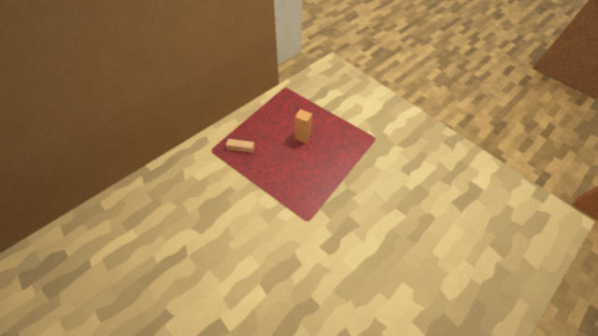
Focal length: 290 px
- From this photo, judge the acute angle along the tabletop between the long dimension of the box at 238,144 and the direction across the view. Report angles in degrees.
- Around 8°
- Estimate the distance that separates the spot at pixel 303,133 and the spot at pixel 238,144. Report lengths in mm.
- Around 165 millimetres
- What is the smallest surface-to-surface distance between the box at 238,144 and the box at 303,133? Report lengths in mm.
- Around 107 millimetres
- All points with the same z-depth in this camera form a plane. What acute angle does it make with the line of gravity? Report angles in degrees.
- Around 57°
